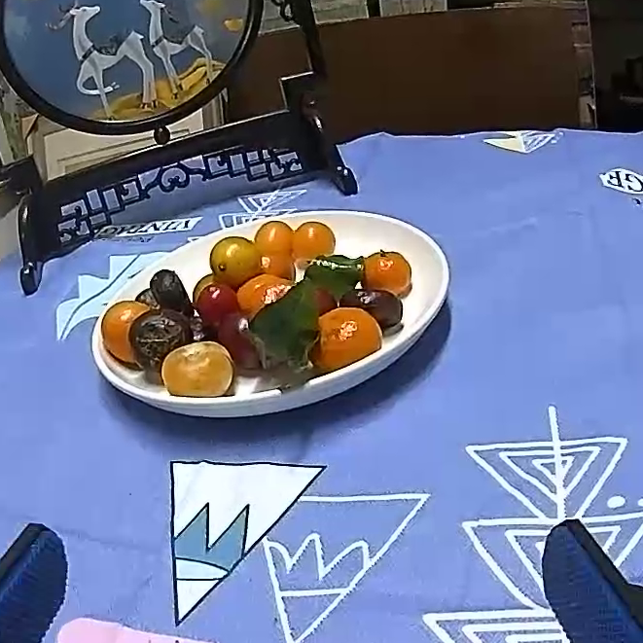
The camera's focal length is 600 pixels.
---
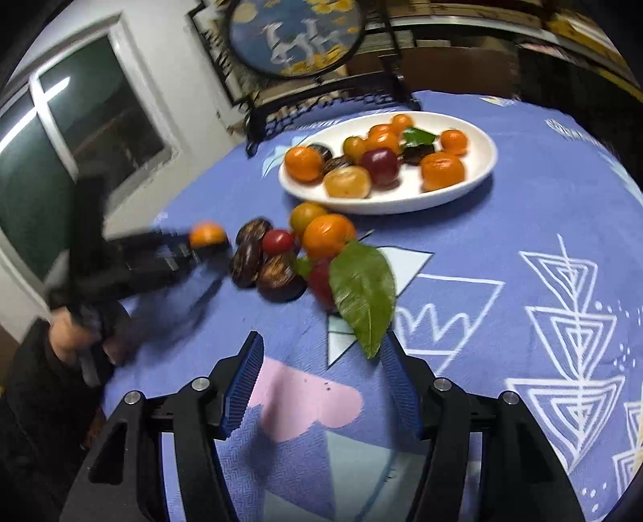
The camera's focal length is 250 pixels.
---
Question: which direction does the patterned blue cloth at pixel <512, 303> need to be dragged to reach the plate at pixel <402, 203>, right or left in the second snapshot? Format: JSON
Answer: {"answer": "left"}

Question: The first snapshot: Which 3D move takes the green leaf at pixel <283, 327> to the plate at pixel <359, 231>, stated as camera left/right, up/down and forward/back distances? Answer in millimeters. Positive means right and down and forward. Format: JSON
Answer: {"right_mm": 57, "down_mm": -90, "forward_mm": 152}

